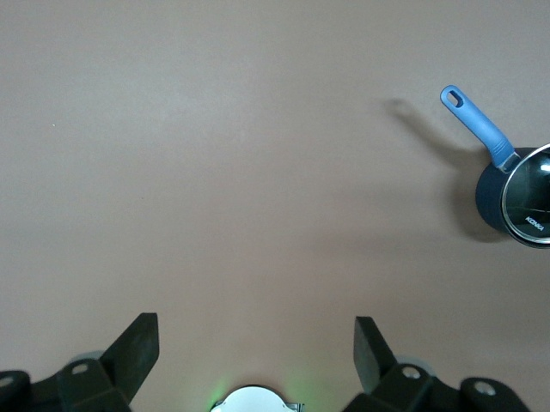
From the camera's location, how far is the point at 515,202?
0.542 m

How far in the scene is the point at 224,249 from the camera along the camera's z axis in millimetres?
647

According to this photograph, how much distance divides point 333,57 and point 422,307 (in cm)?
50.7

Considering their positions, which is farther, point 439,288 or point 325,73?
point 439,288

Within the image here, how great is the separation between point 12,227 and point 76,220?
0.129 meters

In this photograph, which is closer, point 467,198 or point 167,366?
point 467,198

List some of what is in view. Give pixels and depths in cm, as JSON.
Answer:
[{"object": "pot", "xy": [489, 193], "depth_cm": 57.0}]

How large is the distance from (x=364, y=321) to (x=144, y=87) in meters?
0.593

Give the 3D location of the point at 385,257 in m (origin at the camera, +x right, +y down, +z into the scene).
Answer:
(0.208, 0.093, 0.644)

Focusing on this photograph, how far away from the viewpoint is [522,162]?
0.510 m

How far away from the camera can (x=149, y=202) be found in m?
0.633

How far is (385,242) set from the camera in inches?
25.11

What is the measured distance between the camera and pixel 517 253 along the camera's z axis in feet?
2.092

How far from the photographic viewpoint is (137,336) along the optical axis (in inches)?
5.11

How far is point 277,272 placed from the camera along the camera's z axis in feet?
2.144

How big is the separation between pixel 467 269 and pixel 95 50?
2.626 ft

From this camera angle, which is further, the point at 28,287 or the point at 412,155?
the point at 28,287

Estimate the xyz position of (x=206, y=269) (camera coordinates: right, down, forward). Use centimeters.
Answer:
(-14.0, 11.7, 65.6)
